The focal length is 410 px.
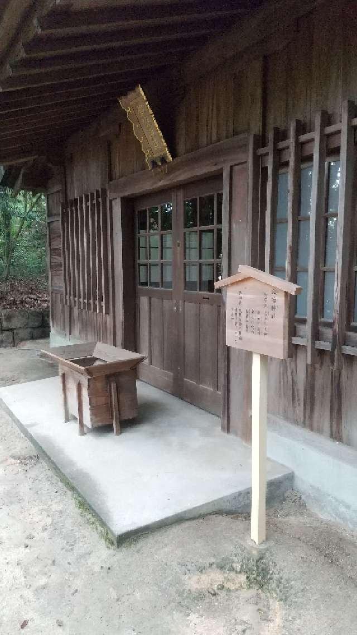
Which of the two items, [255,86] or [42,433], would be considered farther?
[42,433]

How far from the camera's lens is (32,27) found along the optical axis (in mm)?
2539

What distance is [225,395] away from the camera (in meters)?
3.39

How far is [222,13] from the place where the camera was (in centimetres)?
284

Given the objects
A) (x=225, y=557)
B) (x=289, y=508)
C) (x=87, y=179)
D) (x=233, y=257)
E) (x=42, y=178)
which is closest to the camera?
(x=225, y=557)

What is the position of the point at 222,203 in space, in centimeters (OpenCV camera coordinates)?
(38, -98, 355)

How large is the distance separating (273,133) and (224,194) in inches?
24.3

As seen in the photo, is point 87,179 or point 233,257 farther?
point 87,179

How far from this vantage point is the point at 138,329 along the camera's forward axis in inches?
200

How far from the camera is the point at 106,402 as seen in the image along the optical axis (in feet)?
11.2

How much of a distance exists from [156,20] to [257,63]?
76cm

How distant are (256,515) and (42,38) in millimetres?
3214

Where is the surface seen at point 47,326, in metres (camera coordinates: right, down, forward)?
(-2.96, 0.21, 9.34)

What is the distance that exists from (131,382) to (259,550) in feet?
5.56

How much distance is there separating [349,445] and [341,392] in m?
0.32

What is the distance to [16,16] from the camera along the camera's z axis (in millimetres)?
2504

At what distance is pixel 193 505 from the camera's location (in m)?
2.41

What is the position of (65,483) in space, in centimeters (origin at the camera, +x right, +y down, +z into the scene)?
(-79, 116, 290)

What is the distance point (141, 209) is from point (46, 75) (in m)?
1.71

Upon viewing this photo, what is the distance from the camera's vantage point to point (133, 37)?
2.95 meters

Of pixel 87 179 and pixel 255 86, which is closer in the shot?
pixel 255 86

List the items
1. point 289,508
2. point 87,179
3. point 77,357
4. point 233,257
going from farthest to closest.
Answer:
point 87,179
point 77,357
point 233,257
point 289,508

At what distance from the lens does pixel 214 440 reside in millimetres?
3301
